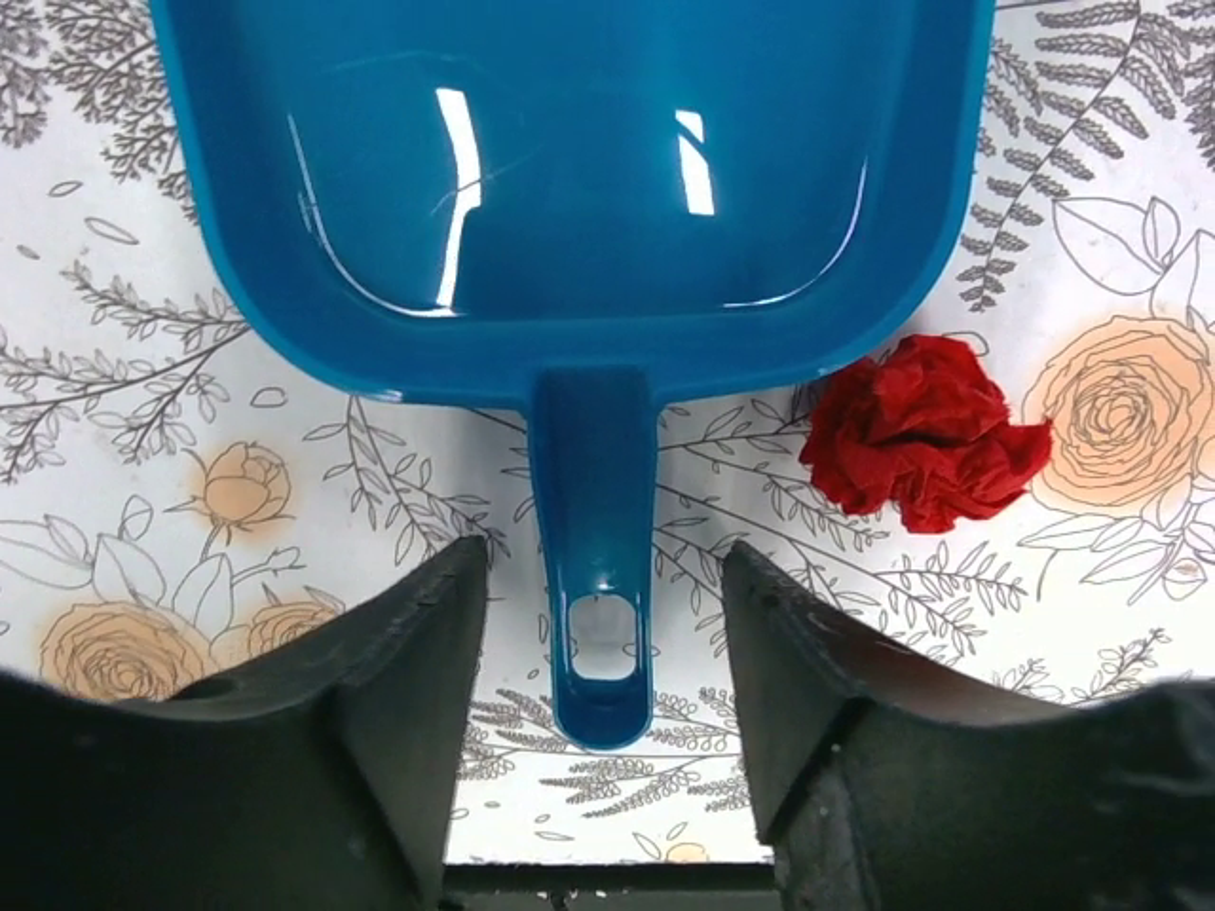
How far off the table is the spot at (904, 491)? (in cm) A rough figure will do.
2 cm.
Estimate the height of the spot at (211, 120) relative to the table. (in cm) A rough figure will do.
2 cm.
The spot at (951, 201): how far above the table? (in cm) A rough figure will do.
2 cm.
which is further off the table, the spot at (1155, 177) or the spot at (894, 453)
The spot at (894, 453).
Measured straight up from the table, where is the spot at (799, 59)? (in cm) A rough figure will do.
0 cm.
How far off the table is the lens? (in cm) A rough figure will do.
14 cm.
